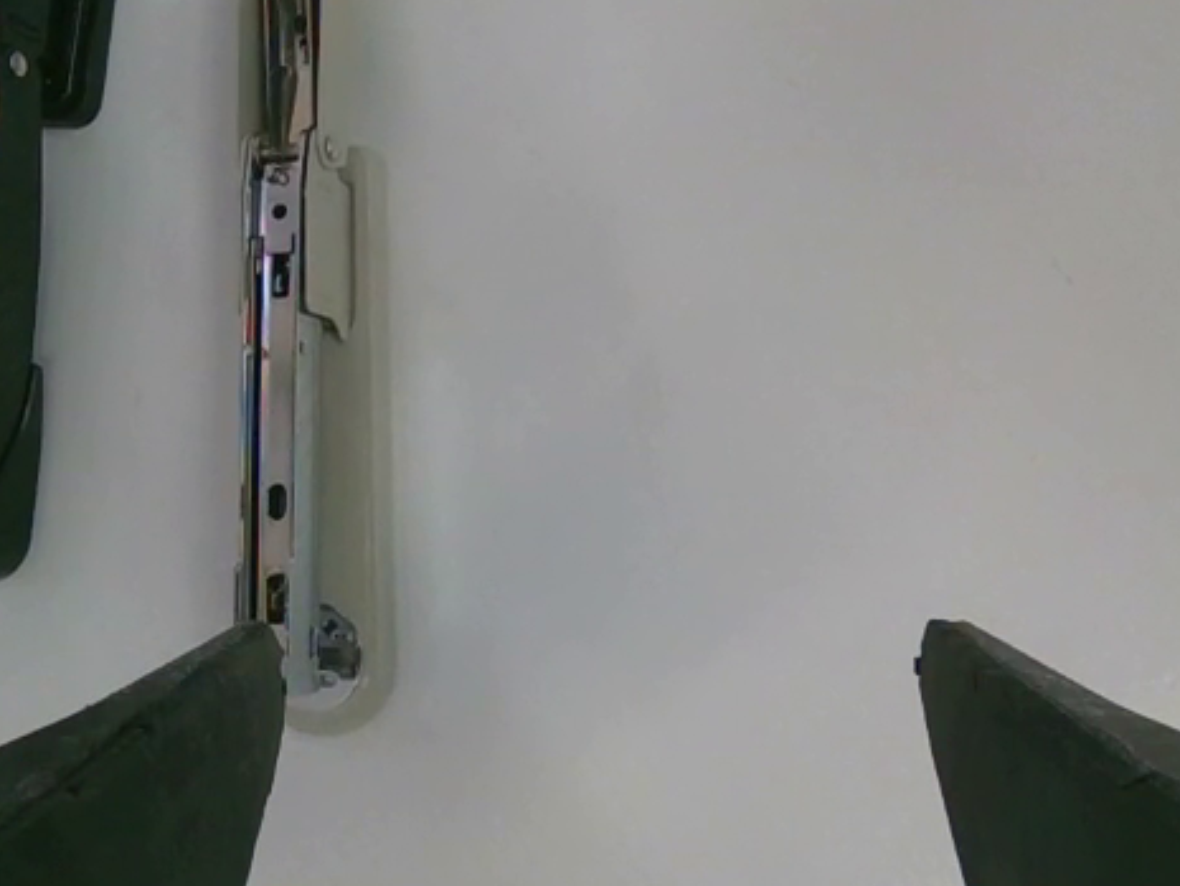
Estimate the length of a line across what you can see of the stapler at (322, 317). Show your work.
Physical span ≈ 3.7 cm
Edge pixels: (242, 317), (381, 317)
Span in pixels = 381 - 242 = 139 px
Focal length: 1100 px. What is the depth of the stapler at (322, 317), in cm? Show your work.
Depth = focal length * physical span / span in pixels = 1100 * 3.7 / 139 = 29.3 cm
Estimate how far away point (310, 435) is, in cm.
27.1
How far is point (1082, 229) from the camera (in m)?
0.25
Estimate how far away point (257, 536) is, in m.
0.27
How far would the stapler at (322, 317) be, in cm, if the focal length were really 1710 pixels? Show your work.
Depth = focal length * physical span / span in pixels = 1710 * 3.7 / 139 = 45.5 cm
